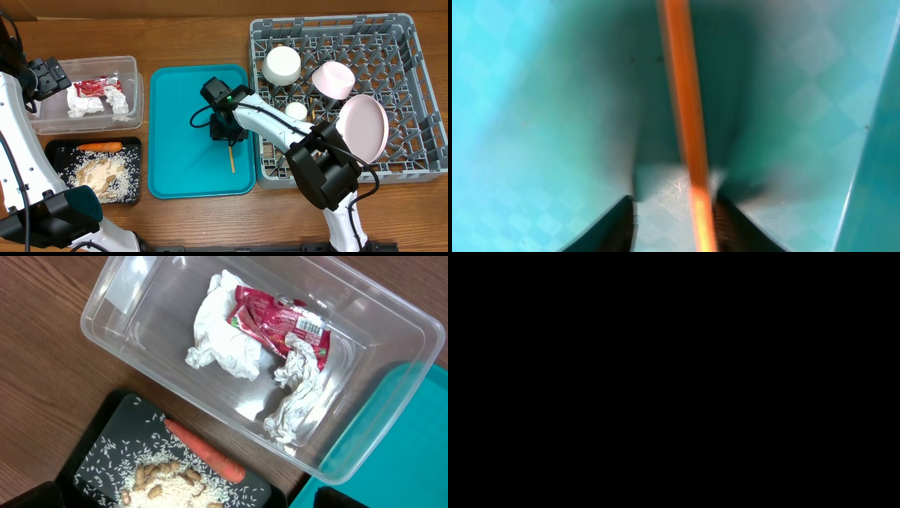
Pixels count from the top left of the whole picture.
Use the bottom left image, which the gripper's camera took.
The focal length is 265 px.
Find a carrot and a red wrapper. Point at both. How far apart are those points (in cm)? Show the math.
Carrot: pixel (204, 451), depth ≈ 34.6 cm
Red wrapper: pixel (277, 319), depth ≈ 31.1 cm
Offset across the image ≈ 18.3 cm
Depth offset = 34.6 − 31.1 = 3.5 cm
Straight-line distance = √(offset across the image² + depth offset²) = √(18.3² + 3.5²) = 18.6 cm
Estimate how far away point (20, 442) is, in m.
0.388
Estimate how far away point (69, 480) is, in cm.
38.3
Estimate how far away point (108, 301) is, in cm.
28.3
